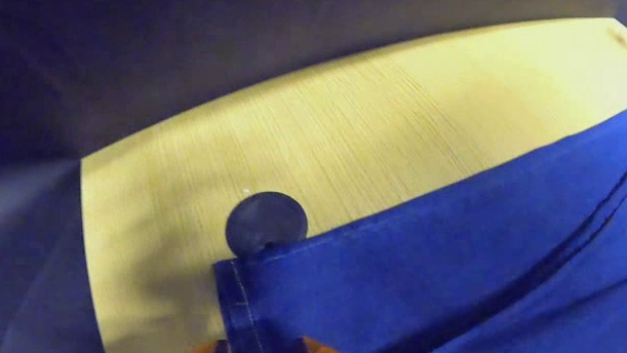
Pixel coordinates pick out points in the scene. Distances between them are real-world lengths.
How far is the spot at [376, 279] located from the spot at [475, 158]?
=> 113 millimeters
The spot at [376, 279] — depth?
=> 157 millimeters
So how far away from us is the spot at [226, 246] in this picture?
=> 180 millimeters
What's the distance from my viewpoint to the spot at [461, 161]?
=> 199 millimeters
Which has the lower depth value, the spot at [511, 259] or the spot at [475, 158]?
=> the spot at [511, 259]
